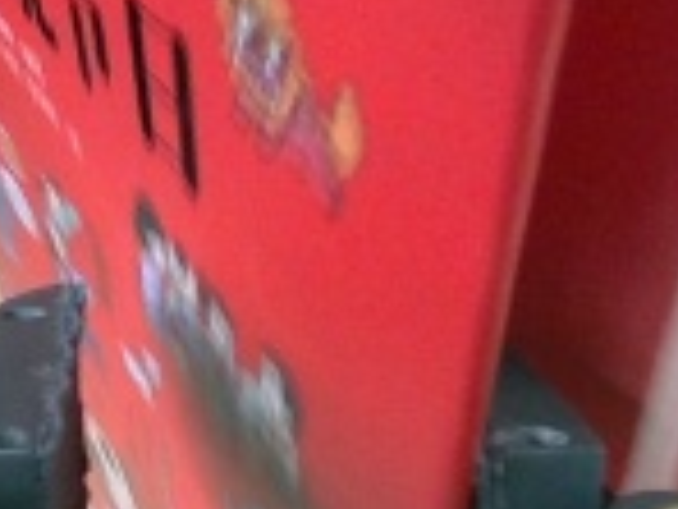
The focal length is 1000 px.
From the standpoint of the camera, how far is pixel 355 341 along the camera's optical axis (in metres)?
0.100

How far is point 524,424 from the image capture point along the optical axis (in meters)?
0.080

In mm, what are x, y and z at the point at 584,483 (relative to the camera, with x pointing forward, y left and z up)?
(78, -18, -17)

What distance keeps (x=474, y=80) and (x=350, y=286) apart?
0.030 metres

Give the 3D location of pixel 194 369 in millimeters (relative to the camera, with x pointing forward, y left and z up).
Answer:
(144, 21, -17)

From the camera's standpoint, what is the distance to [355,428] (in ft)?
0.346

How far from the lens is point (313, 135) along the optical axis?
9.3cm

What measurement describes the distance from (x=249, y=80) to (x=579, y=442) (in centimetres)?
4.6

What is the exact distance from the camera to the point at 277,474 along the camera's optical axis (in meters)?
0.128

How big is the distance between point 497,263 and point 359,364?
1.21 inches

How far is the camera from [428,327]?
0.086 m

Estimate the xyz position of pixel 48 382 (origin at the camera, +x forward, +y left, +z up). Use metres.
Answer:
(0.082, 0.025, -0.011)

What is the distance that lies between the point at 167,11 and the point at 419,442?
0.059 meters

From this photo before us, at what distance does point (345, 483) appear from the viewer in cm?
11.1

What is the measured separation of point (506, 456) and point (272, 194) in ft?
0.131

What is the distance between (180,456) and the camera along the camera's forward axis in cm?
16.6

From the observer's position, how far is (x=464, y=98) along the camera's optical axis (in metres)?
0.072

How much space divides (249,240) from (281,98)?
0.022 m
